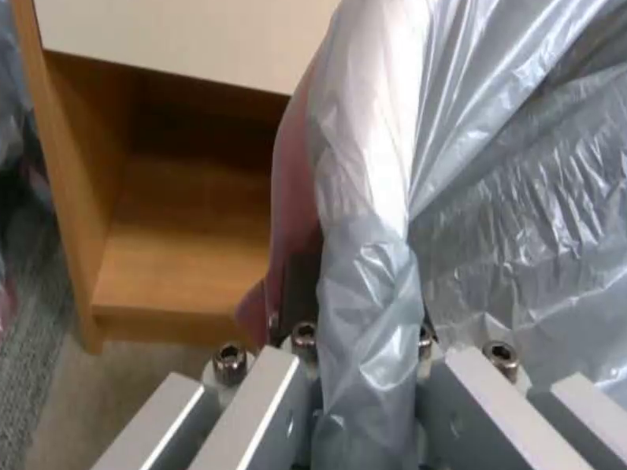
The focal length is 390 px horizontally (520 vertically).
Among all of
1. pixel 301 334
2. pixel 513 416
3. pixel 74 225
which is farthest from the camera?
pixel 74 225

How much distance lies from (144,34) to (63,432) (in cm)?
32.2

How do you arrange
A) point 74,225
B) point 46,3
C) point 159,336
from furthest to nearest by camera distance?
point 159,336 > point 74,225 > point 46,3

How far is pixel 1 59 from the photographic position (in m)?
0.412

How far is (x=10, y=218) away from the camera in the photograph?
49.8 cm

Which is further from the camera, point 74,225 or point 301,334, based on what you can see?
point 74,225

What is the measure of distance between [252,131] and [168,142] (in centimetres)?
13.0

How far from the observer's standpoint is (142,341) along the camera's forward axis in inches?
17.83

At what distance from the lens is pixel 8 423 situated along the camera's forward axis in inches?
14.83

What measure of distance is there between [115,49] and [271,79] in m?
0.100

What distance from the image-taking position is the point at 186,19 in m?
0.235

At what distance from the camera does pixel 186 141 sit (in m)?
0.562

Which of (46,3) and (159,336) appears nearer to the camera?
(46,3)

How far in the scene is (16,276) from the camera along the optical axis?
1.506 ft

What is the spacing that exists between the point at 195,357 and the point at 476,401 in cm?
42.9

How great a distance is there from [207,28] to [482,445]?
229 millimetres

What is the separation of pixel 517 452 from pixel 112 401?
0.439 metres

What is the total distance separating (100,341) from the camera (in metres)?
0.431

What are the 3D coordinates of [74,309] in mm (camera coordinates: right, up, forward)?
(-288, -68, 456)

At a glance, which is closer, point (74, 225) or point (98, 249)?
point (74, 225)

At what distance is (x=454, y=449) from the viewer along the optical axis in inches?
3.48

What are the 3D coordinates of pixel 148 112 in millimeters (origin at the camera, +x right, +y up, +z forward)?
(-248, 137, 573)

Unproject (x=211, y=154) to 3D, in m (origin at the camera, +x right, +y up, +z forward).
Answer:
(-0.148, 0.087, 0.558)
